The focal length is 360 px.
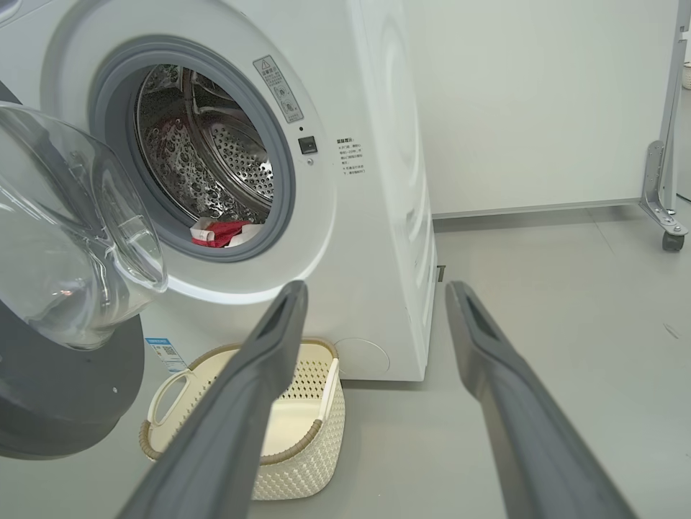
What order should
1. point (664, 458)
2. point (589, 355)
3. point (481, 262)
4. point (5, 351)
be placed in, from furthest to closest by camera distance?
point (481, 262) > point (589, 355) > point (664, 458) > point (5, 351)

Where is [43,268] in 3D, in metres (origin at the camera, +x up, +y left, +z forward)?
(-0.007, 0.246, 0.291)

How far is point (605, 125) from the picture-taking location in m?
0.76

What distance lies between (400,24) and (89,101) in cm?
43.4

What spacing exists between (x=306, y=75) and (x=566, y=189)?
77.7 centimetres

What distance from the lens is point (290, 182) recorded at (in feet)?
1.44

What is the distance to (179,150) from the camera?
25.69 inches

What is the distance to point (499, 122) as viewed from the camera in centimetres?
81.2

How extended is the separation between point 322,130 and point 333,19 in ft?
0.34

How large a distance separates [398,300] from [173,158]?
47.2 centimetres

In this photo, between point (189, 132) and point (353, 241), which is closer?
point (353, 241)

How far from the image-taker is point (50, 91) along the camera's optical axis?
1.450ft

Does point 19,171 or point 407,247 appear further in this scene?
point 407,247

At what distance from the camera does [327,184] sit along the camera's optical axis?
42.4cm

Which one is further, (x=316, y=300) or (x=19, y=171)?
(x=316, y=300)

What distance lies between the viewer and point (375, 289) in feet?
1.56

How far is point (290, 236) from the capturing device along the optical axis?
1.593 ft

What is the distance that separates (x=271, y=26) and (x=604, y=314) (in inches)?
26.51

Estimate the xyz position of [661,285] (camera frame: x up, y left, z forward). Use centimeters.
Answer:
(-4.8, -59.0, 62.9)

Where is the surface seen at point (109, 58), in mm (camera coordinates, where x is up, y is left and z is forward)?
(235, 276, 411)

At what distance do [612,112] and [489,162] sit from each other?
27.7 centimetres

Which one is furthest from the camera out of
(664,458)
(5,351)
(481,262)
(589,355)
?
(481,262)

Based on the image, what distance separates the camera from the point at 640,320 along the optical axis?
57.4 centimetres
